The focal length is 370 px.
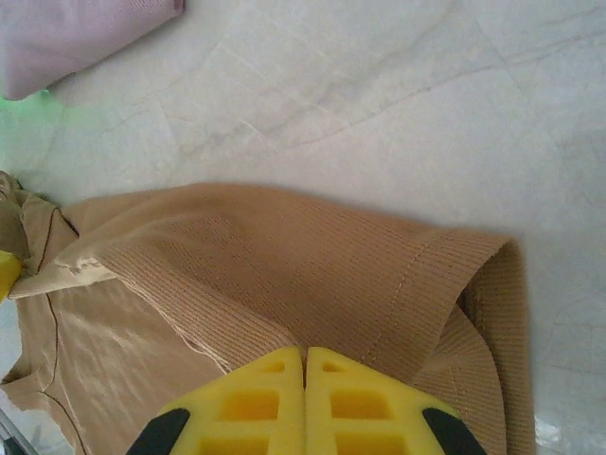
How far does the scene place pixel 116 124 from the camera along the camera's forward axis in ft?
0.825

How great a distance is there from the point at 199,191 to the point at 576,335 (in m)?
0.163

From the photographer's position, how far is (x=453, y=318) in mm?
119

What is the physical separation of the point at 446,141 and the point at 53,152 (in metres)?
0.337

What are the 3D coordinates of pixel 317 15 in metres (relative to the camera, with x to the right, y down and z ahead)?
(0.008, -0.084, 0.145)

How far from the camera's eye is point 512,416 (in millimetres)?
117

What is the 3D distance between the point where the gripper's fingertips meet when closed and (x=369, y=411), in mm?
25

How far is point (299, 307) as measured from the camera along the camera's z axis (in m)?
0.127

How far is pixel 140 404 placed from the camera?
276 millimetres

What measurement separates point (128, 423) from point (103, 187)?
0.614 feet

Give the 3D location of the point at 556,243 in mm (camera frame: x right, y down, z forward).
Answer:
(74, 4, 106)

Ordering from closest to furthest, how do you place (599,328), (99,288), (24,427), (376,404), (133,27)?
(376,404)
(599,328)
(133,27)
(99,288)
(24,427)

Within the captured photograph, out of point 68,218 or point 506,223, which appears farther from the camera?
point 68,218

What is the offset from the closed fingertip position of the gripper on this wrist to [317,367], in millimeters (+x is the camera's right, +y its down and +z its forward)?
(3, -6, -14)

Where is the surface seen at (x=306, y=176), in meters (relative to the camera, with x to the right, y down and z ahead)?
(0.003, -0.022, 0.158)

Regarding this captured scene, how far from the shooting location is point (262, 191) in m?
0.170

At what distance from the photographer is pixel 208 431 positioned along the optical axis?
0.188ft

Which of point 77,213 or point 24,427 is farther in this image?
point 24,427

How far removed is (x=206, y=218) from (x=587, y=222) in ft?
0.444

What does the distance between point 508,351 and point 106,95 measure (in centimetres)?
27.5

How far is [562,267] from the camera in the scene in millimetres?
105

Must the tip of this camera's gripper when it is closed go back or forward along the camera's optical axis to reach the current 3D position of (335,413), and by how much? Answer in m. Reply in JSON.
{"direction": "back", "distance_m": 0.022}

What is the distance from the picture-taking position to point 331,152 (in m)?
0.149

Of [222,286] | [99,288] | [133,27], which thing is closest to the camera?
[222,286]

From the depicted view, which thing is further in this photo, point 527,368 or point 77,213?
point 77,213

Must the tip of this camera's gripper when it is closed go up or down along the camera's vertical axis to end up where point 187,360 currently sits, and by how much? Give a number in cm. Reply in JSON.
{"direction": "down", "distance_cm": 4.7}
